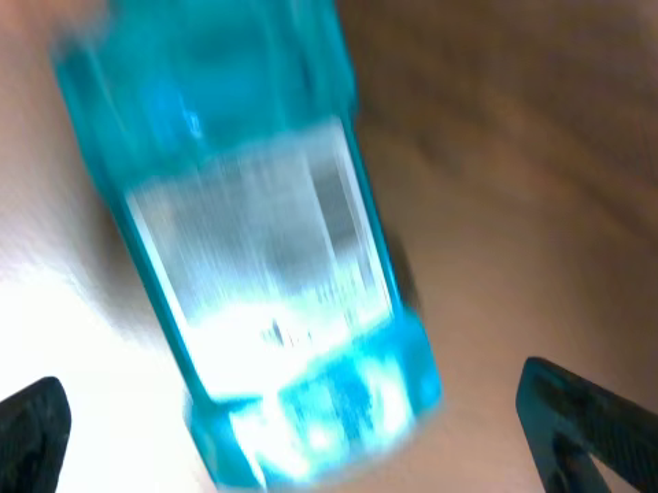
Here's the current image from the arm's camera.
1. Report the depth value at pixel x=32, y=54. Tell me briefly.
About 118 mm.
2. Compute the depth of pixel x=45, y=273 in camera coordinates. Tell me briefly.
About 129 mm.
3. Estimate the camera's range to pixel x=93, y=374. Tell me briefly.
Somewhere near 138 mm.
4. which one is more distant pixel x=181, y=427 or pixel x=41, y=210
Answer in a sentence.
Pixel x=181, y=427 sits farther back.
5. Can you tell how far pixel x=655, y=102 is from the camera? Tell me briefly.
Looks like 191 mm.
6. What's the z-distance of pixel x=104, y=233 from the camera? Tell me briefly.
Looks like 133 mm.
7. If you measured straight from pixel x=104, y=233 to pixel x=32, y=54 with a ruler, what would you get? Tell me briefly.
56 mm
